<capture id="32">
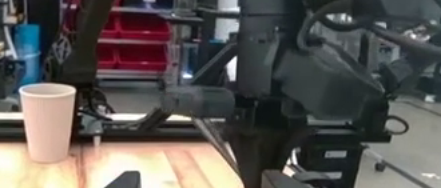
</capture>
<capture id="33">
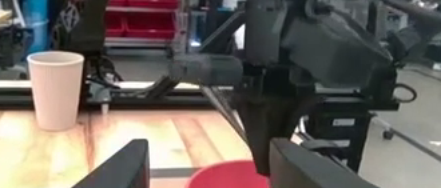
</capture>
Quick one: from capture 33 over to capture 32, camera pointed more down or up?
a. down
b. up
b
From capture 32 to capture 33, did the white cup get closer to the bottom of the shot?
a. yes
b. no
b
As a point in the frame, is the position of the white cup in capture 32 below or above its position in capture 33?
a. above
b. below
b
